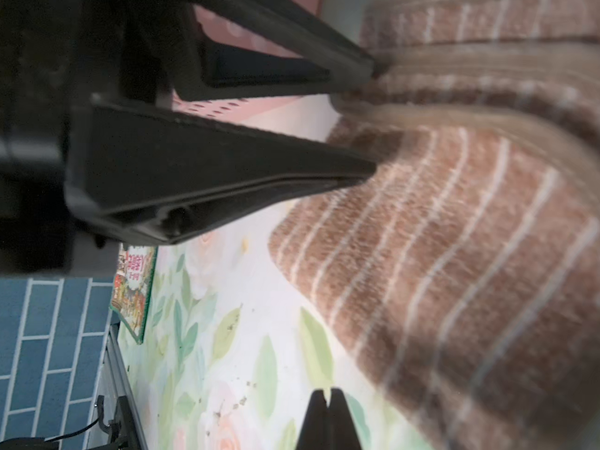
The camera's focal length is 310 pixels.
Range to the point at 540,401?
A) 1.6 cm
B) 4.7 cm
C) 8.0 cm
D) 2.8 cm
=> C)
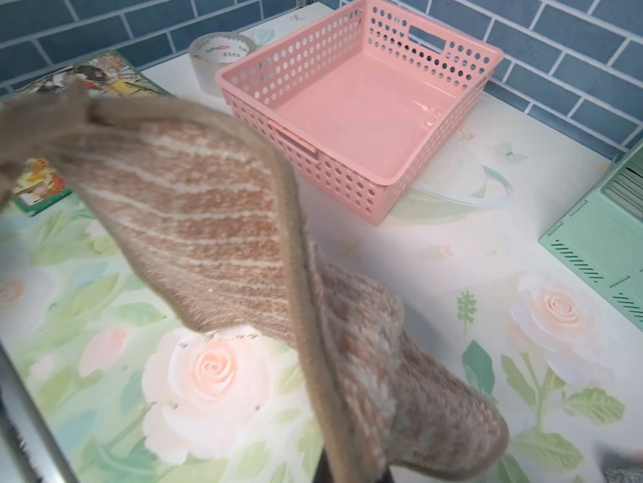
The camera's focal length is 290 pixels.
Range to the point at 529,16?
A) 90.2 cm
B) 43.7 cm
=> B)
